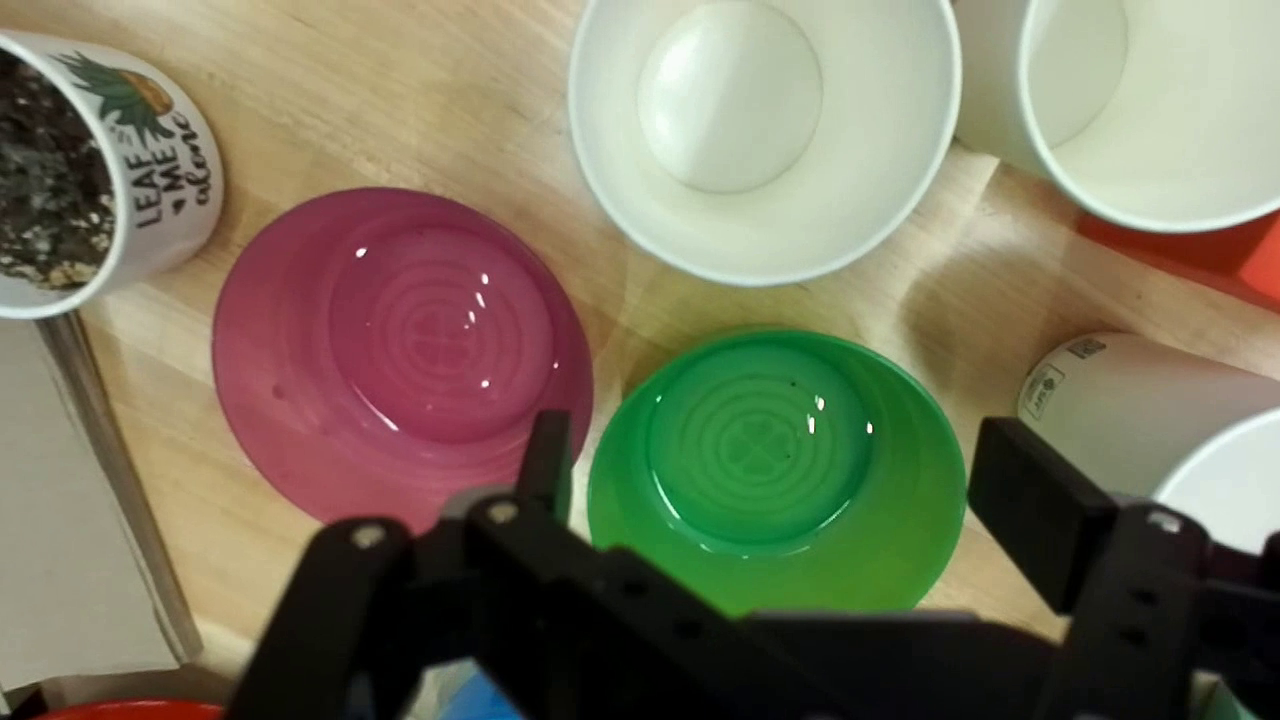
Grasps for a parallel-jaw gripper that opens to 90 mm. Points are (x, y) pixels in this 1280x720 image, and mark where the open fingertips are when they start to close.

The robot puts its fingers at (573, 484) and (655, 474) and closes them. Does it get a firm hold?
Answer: Yes

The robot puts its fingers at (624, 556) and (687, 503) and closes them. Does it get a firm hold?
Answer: Yes

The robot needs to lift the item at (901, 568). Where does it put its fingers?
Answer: [[873, 438], [965, 415]]

